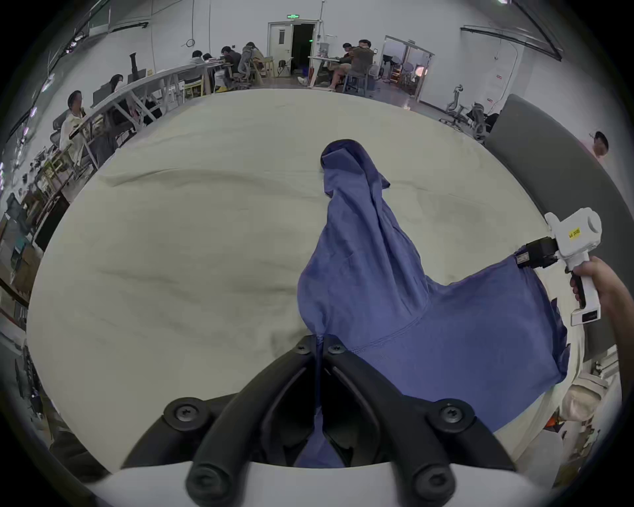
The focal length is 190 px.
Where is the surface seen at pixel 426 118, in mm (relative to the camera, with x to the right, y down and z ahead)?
(661, -823, 819)

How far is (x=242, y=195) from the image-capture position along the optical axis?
0.877 ft

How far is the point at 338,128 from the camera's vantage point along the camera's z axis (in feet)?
1.479

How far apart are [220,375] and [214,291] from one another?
0.091 m

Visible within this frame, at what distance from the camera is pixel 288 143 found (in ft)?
1.215

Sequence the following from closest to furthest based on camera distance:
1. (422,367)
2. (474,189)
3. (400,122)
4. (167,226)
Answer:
(422,367), (167,226), (474,189), (400,122)

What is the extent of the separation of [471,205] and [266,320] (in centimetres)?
48.1

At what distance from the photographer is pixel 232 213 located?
24.8cm

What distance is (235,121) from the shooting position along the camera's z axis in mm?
448

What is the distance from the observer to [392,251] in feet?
0.756

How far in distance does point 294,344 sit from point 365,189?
24.1 centimetres

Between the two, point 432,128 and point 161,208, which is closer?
point 161,208

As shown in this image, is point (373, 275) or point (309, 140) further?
point (309, 140)

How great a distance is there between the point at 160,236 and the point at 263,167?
209 millimetres

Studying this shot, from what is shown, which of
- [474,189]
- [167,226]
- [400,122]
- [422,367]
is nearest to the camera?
[422,367]

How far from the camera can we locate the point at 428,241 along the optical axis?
258 millimetres

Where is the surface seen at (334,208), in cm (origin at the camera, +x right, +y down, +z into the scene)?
(2.4, -6.5, 26.3)

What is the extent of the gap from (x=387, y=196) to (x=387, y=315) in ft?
0.677

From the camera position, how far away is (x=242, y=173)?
297mm

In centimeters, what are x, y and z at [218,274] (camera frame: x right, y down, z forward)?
(-11.4, 2.4, 19.8)

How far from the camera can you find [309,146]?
37.0 centimetres

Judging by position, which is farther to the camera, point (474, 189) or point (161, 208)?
point (474, 189)

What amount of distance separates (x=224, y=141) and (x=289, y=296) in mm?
414
